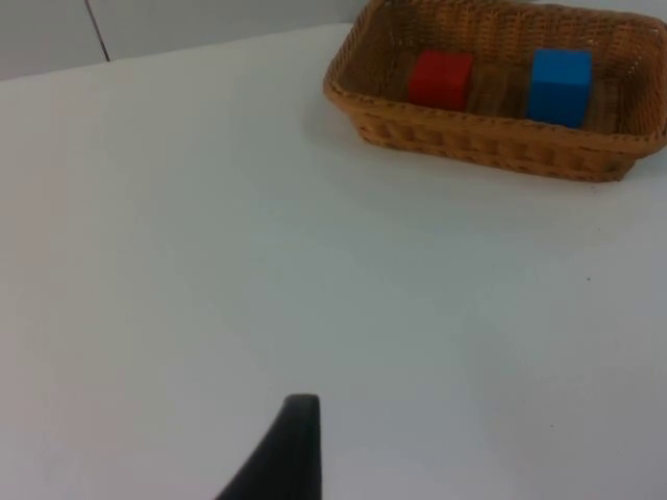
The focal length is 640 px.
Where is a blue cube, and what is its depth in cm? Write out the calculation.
Position in the image: (561, 78)
Edges: (530, 84), (590, 90)
Size in the image = √((590 - 530)² + (90 - 84)²) = 60 px
True size ≈ 5.0 cm
Depth = focal length × true size / size in the image = 640 × 5.0 / 60 = 53.3 cm
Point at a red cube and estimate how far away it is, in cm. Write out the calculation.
Position in the image: (439, 83)
Edges: (410, 76), (469, 83)
Size in the image = √((469 - 410)² + (83 - 76)²) = 59 px
True size ≈ 5.2 cm
Depth = focal length × true size / size in the image = 640 × 5.2 / 59 = 56.4 cm
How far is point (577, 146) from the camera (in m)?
0.506
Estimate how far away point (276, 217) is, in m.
0.554
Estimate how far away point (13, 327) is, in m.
0.491
